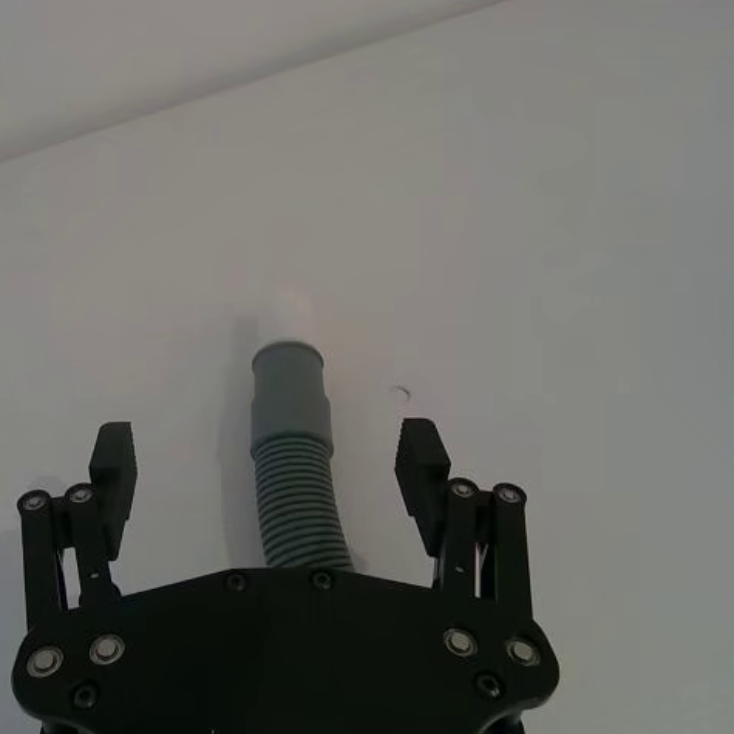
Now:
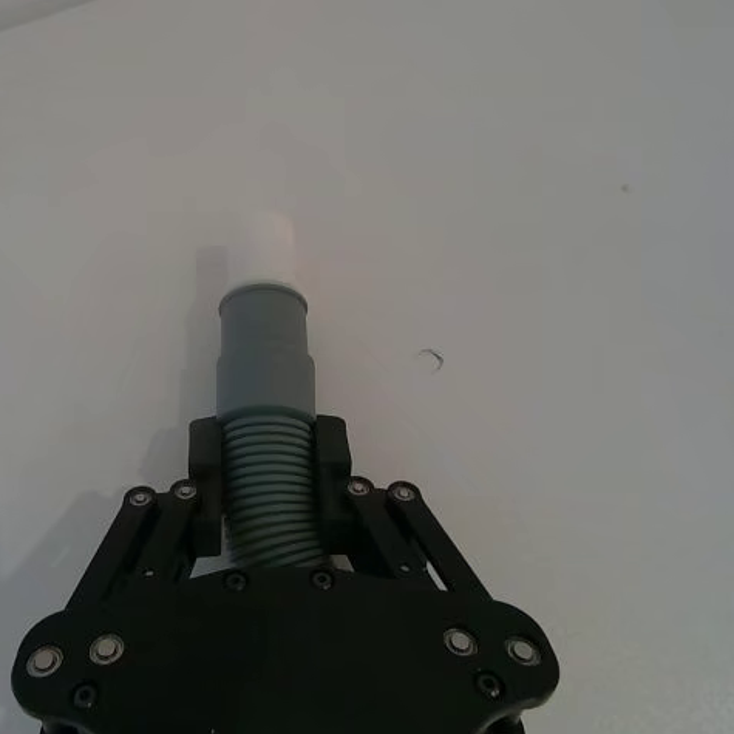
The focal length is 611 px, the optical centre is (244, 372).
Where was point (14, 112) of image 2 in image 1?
[60, 222]
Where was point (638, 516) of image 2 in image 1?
[574, 523]
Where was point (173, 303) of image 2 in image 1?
[194, 369]
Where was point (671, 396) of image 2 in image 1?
[595, 429]
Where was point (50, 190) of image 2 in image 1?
[91, 282]
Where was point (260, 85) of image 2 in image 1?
[259, 198]
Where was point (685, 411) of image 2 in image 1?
[606, 440]
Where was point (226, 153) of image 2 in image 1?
[233, 251]
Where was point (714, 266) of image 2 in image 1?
[622, 328]
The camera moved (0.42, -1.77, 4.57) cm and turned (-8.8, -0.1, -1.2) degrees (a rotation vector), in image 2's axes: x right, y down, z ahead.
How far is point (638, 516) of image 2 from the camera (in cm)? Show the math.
Match in image 1: (574, 523)
Lens distortion: small
With the camera's turn undone = (574, 523) rotated by (8.8, 0.1, 1.2) degrees = (565, 433)
Disparity in y = 433 - 516 = -83 px
Pixels from centre = 433 - 372 = 61 px
Depth = (focal length * move down - pixels from centre * move ahead) / disparity = (611 * (-1.77) - 61 * 4.57) / (-83) = (-1081.47 - 278.77) / (-83) = -1360.24 / (-83) = 16.4 cm
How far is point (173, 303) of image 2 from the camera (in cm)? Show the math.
Match in image 1: (194, 369)
Lens distortion: small
With the camera's turn undone = (194, 369) rotated by (8.8, 0.1, 1.2) degrees = (196, 273)
Disparity in y = 273 - 303 = -30 px
Pixels from centre = 273 - 372 = -99 px
Depth = (focal length * move down - pixels from centre * move ahead) / disparity = (611 * (-1.77) - (-99) * 4.57) / (-30) = (-1081.47 - (-452.43)) / (-30) = -629.04 / (-30) = 21.0 cm
